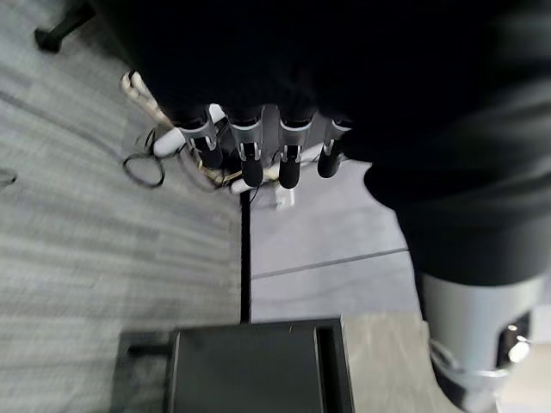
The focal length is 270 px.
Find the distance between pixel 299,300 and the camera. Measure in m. 0.956 m
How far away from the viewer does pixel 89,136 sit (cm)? 76.2 cm
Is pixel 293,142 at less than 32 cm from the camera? Yep
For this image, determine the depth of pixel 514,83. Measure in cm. 4.7 cm
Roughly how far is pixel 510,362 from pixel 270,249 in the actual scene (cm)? 102.4 cm
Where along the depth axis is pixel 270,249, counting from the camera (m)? 1.086 m
